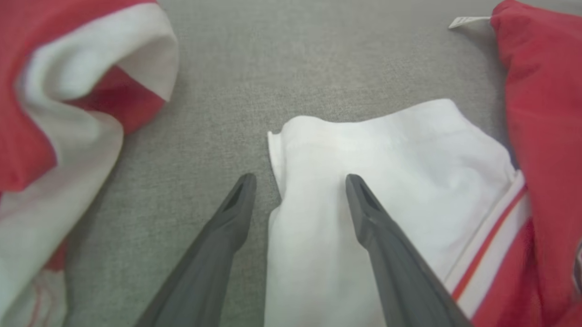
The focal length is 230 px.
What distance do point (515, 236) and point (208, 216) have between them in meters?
0.133

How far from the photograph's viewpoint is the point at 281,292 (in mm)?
85

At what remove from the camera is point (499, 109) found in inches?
5.64

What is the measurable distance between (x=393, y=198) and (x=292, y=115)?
0.225 feet

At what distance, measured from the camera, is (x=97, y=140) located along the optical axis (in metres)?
0.085

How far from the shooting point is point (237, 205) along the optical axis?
85 millimetres

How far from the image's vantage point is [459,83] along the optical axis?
0.504ft

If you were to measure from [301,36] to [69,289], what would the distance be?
0.644 ft

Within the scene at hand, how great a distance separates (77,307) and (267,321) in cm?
7.3

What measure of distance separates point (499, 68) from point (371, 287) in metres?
0.198

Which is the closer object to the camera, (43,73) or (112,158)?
(43,73)

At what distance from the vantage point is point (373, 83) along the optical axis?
14.7 cm

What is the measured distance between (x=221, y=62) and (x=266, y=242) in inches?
4.77

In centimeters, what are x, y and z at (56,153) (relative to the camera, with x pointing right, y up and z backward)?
(-7.6, 0.3, -7.1)

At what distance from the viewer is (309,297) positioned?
0.083 metres

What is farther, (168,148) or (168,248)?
(168,148)

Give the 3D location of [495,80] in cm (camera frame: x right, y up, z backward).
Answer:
(15.0, 6.1, -15.9)

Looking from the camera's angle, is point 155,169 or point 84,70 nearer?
point 84,70

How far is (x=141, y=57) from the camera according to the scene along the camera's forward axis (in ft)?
0.275

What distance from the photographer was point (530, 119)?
0.119 metres

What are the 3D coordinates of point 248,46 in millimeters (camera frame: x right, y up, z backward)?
(-31, 86, -163)
